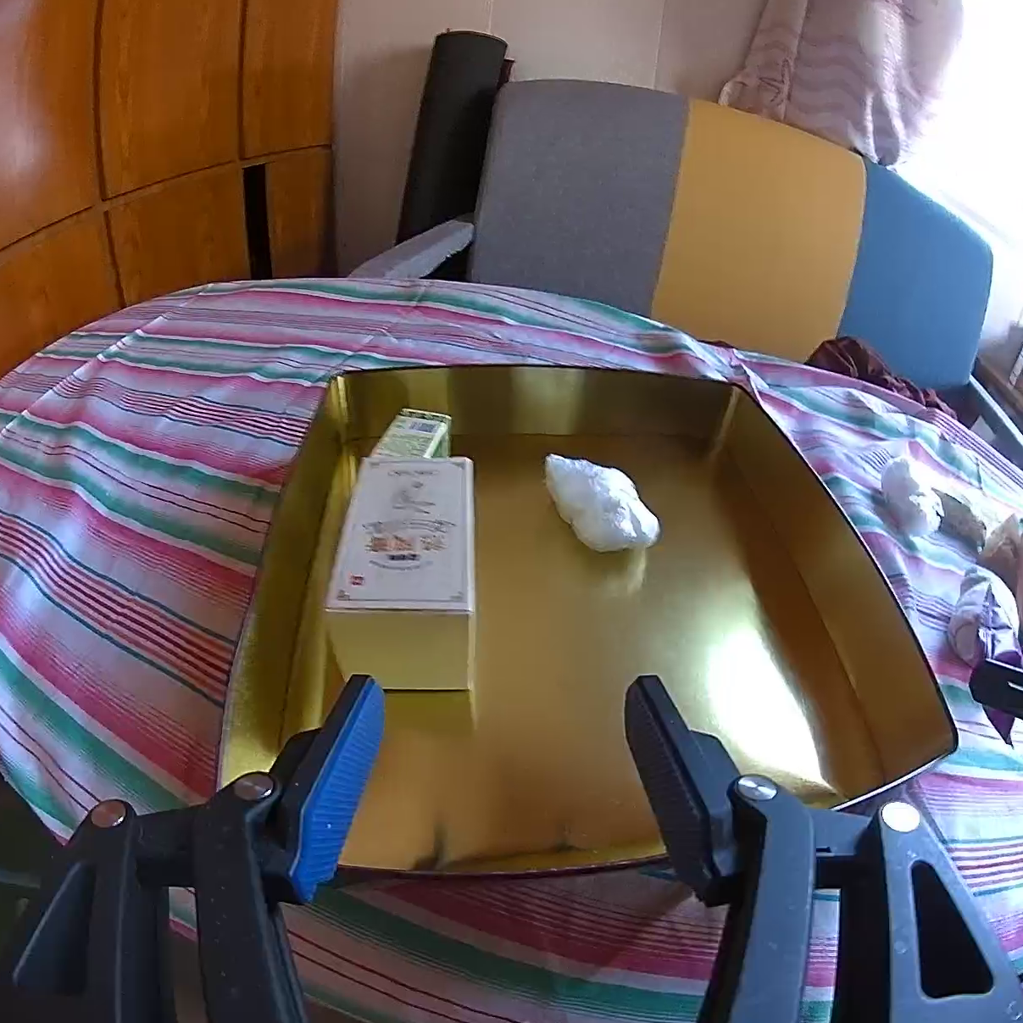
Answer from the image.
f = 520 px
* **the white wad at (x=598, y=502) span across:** 42 mm
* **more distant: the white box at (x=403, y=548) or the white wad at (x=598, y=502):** the white wad
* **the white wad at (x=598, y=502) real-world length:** 63 mm
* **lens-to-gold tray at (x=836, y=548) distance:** 235 mm
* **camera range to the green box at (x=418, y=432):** 290 mm
